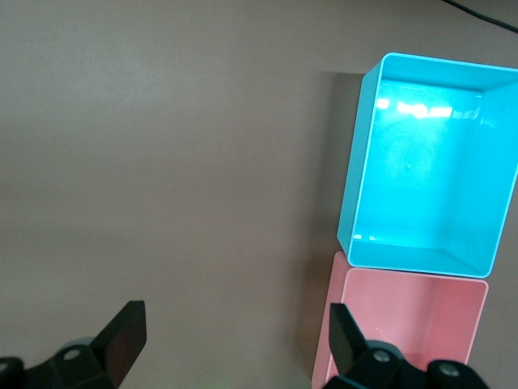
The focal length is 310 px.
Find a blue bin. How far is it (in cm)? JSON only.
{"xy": [434, 161], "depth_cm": 57.4}
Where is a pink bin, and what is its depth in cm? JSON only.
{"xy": [425, 314], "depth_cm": 63.2}
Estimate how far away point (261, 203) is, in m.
0.578
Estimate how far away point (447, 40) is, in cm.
53.4
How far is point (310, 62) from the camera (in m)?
0.533
